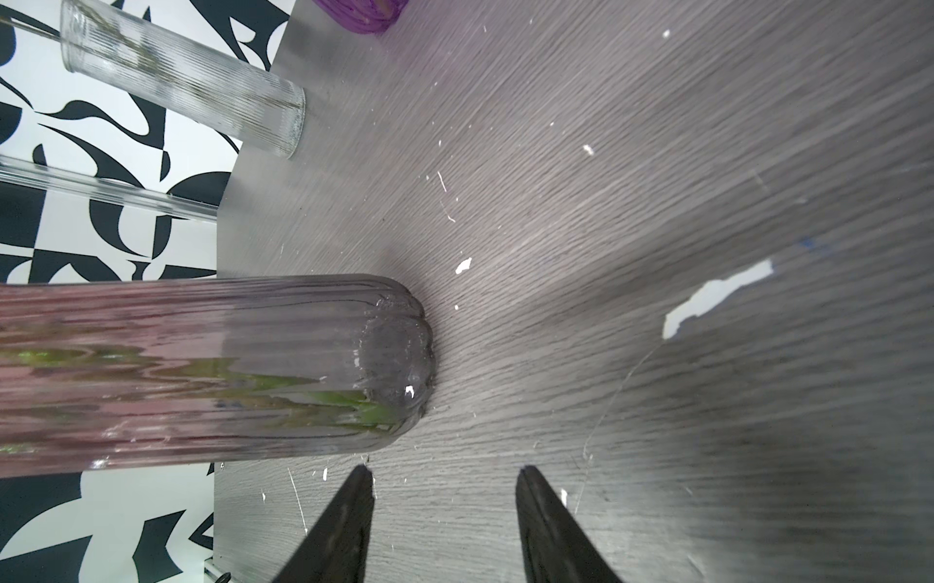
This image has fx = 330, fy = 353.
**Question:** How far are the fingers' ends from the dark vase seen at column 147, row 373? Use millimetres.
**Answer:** 134

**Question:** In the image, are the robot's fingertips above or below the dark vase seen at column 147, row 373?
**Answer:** below

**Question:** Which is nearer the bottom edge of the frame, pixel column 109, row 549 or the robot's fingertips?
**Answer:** pixel column 109, row 549

